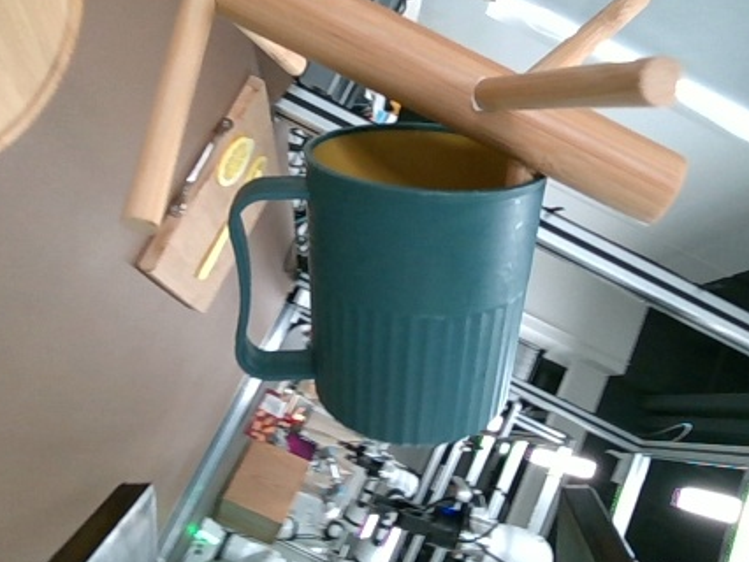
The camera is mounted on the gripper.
fingertips to the cup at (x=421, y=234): 2.8 in
the handle at (x=261, y=364) offset left or right of the jaws: left: 1.7 in
remaining gripper advance to the handle at (x=261, y=364): 3.7 in
